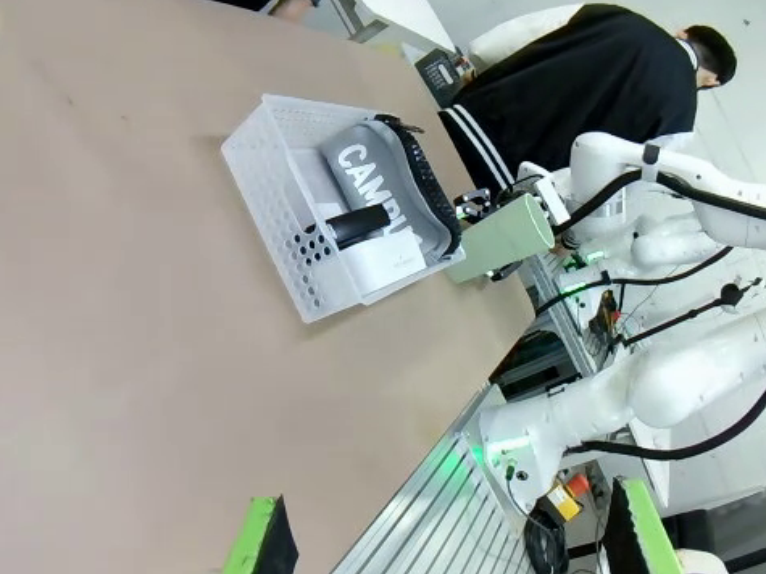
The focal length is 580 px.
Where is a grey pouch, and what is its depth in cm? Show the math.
Position in the image: (378, 162)
Opposite edges: (361, 123), (431, 264)
Apparent size = √((431 − 361)² + (264 − 123)²) = 157 px
Real size ≈ 18.7 cm
Distance from the camera = focal length × real size / apparent size = 580 × 18.7 / 157 = 69.1 cm
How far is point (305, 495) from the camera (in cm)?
45.8
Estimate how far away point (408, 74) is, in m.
1.095
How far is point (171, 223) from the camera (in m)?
0.448
